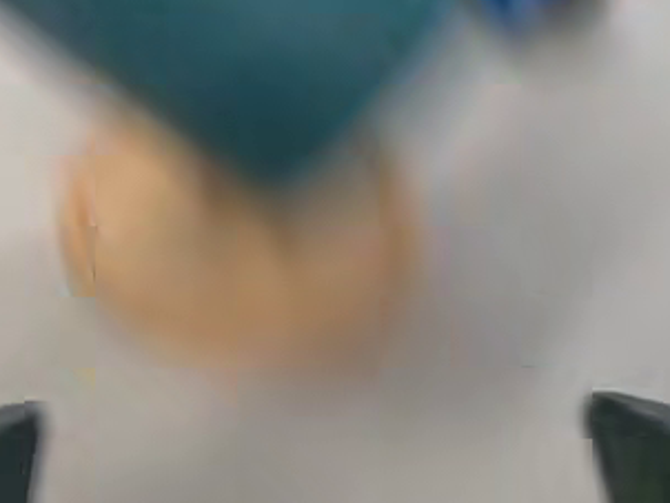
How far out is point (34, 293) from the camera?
0.26 m

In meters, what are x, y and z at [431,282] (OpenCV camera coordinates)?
(0.030, 0.010, 0.281)

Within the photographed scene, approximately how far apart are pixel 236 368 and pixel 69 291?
0.06m

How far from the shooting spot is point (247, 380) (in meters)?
0.24

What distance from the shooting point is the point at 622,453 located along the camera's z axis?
9.6 centimetres

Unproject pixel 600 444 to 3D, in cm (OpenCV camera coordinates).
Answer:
(3.0, 2.2, 10.1)

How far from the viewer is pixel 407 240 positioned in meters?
0.29

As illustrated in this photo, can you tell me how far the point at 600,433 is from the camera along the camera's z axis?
101 mm

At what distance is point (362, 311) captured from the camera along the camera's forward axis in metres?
0.27

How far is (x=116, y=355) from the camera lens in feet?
0.80

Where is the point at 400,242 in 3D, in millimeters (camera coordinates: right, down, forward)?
(20, -2, 289)

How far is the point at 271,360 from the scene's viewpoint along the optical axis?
251 millimetres

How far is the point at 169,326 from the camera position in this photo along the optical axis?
25.3 centimetres
